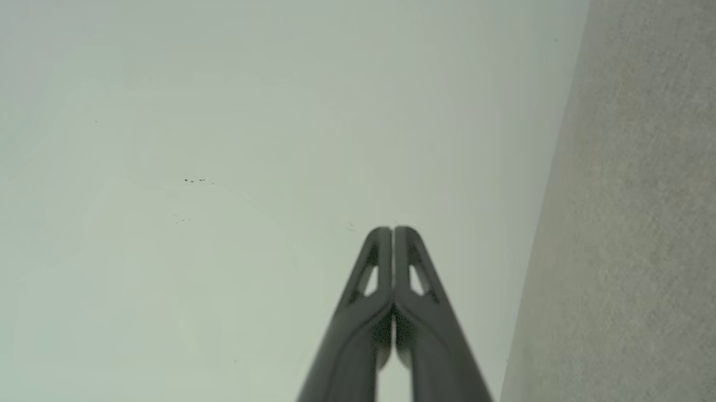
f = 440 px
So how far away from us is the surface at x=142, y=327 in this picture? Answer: around 941 mm
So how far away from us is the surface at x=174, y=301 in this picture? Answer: around 884 mm
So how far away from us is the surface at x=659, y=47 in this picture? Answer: around 225 mm
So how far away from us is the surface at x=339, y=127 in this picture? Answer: around 643 mm
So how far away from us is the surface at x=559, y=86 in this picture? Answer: around 568 mm
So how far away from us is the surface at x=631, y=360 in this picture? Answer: around 243 mm
